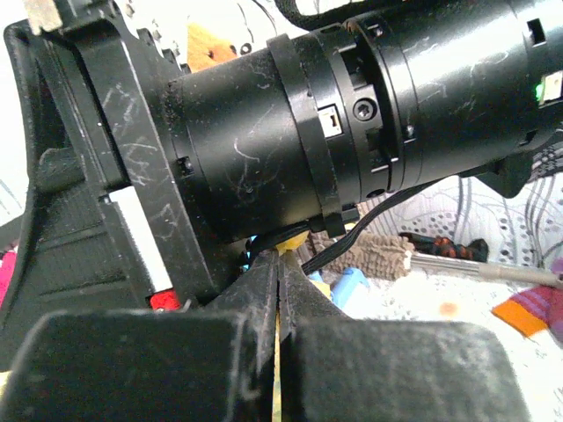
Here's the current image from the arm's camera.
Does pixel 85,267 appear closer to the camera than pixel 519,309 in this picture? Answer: yes
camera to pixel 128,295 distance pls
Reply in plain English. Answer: About 11.0 cm.
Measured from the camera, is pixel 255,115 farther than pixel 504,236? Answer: no
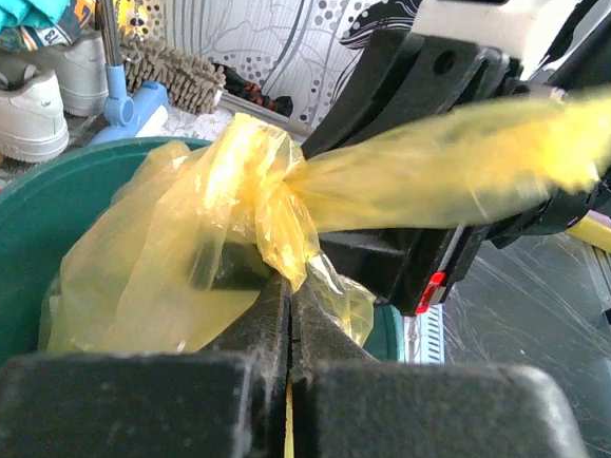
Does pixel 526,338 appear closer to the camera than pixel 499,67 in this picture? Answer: no
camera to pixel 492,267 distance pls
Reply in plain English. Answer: About 76.6 cm.
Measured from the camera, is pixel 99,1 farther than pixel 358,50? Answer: no
